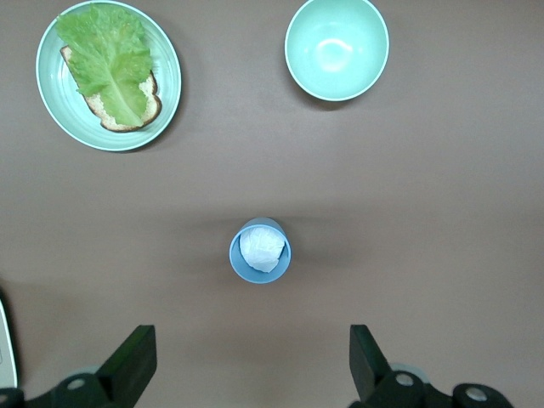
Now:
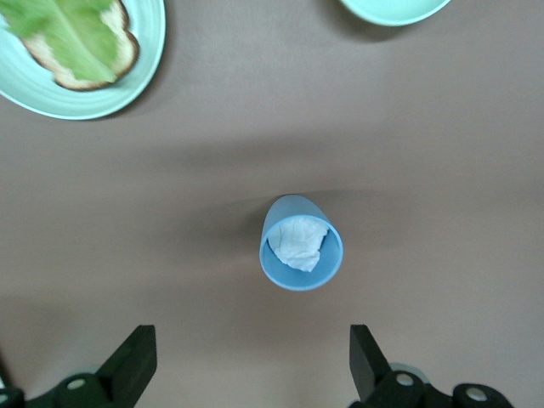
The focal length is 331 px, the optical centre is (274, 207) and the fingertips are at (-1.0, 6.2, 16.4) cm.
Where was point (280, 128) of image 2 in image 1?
[256, 167]
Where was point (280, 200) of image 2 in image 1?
[253, 219]
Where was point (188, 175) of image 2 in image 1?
[186, 197]
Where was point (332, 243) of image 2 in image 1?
[285, 253]
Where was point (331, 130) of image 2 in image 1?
[294, 171]
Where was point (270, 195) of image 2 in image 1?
[247, 217]
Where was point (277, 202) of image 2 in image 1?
[250, 221]
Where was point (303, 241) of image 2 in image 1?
[267, 251]
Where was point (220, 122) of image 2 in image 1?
[213, 160]
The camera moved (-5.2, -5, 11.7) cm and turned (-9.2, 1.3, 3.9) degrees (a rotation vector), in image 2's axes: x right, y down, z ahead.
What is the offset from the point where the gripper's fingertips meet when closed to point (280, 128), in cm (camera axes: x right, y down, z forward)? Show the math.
In image 1: (256, 167)
Lens distortion: small
With the camera's turn undone = (256, 167) rotated by (9.2, -1.3, -3.9) degrees = (243, 113)
Shift in x = 243 - 280 = -37 px
Pixels from centre = 243 - 274 = -31 px
Depth = (focal length × move right - pixels from centre × move ahead) / shift = (331 × (-5.2) - (-31) × 11.7) / (-37) = (-1721.2 - (-362.7)) / (-37) = -1358.5 / (-37) = 36.7 cm
Right of the camera = (x - centre x) × depth / focal length = (280 - 274) × 36.7 / 331 = 0.7 cm
Down from the camera = (y - centre y) × depth / focal length = (128 - 207) × 36.7 / 331 = -8.8 cm
From the fingertips = (right, down, depth) - fingertips = (0.7, -8.8, 36.7) - (-1.0, 6.2, 16.4) = (1.7, -15.0, 20.3) cm
Is that point where the fingertips would close? no
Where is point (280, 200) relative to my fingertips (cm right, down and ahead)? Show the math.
In image 1: (253, 219)
Lens distortion: small
With the camera's turn undone = (253, 219) rotated by (9.2, -1.3, -3.9) degrees = (244, 167)
Shift in x = 244 - 280 = -36 px
Pixels from centre = 244 - 274 = -30 px
Depth = (focal length × move right - pixels from centre × move ahead) / shift = (331 × (-5.2) - (-30) × 11.7) / (-36) = (-1721.2 - (-351)) / (-36) = -1370.2 / (-36) = 38.1 cm
Right of the camera = (x - centre x) × depth / focal length = (280 - 274) × 38.1 / 331 = 0.7 cm
Down from the camera = (y - centre y) × depth / focal length = (200 - 207) × 38.1 / 331 = -0.8 cm
From the fingertips = (right, down, depth) - fingertips = (0.7, -0.8, 38.1) - (-1.0, 6.2, 16.4) = (1.7, -7.0, 21.7) cm
Is that point where the fingertips would close? no
